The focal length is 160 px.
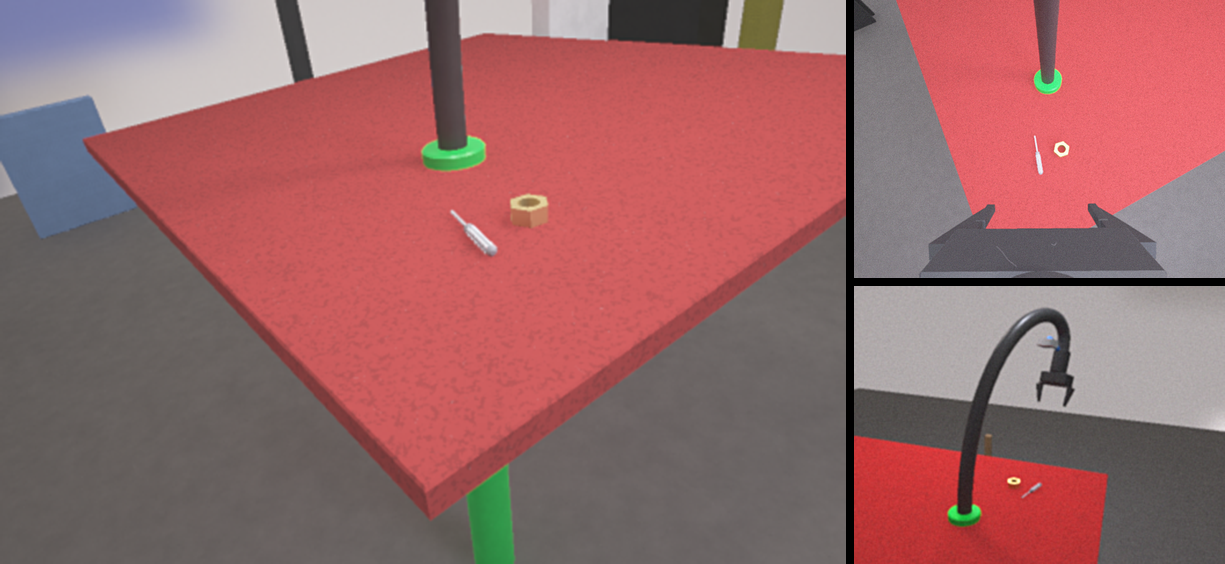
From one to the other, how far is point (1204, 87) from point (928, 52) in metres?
0.954

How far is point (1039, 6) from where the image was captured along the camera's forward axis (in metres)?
0.241

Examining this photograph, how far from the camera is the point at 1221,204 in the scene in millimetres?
1218

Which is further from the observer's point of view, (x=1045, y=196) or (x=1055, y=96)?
(x=1055, y=96)

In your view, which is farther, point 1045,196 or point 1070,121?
point 1070,121

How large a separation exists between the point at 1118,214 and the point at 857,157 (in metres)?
2.459

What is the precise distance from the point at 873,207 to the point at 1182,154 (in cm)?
217.5

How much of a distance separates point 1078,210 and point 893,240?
1.730 m

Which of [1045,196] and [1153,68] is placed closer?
[1045,196]

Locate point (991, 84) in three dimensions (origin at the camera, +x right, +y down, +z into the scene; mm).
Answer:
(-162, -188, 537)

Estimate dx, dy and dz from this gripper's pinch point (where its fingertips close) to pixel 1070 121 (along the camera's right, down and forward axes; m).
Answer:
(0.092, -0.127, 0.315)

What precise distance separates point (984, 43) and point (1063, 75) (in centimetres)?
32.4

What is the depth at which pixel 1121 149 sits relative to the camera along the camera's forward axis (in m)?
0.451

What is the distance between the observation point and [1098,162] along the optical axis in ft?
1.463

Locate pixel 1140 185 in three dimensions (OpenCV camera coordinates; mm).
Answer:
(272, 126, 423)

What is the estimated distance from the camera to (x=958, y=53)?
0.581 m

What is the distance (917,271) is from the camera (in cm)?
123.6

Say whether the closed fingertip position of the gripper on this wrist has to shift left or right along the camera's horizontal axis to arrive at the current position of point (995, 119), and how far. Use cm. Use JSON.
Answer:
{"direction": "left", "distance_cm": 14.4}

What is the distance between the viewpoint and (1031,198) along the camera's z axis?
43.2cm

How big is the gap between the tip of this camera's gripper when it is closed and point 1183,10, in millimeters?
846

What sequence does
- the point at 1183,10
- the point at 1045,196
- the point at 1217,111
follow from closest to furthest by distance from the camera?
the point at 1045,196, the point at 1217,111, the point at 1183,10

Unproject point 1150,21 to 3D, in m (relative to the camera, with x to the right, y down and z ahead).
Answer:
(0.401, -0.422, 0.561)

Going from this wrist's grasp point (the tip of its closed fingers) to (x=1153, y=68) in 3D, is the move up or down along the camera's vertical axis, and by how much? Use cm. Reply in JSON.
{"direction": "up", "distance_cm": 30.5}

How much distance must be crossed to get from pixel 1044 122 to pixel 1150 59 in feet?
1.357

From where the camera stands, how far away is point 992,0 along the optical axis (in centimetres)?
64.1

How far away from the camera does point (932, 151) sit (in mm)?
1489

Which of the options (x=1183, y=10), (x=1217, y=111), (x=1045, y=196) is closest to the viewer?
(x=1045, y=196)
